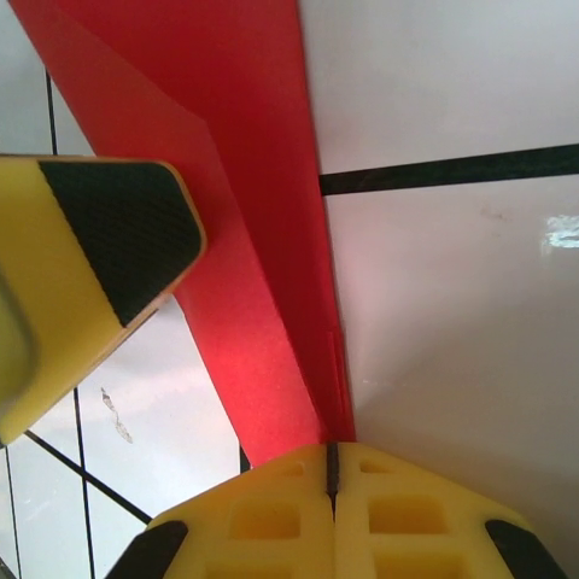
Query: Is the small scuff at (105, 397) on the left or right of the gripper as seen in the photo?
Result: Left.
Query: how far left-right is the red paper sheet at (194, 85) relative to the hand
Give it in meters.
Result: 0.03 meters to the left.
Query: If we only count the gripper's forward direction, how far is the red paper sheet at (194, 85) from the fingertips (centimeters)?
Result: 4 centimeters.
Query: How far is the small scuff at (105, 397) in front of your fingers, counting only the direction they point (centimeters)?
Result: 6 centimeters.
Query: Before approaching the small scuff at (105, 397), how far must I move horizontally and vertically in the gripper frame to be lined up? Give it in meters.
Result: 0.08 meters to the left, 0.03 meters down.
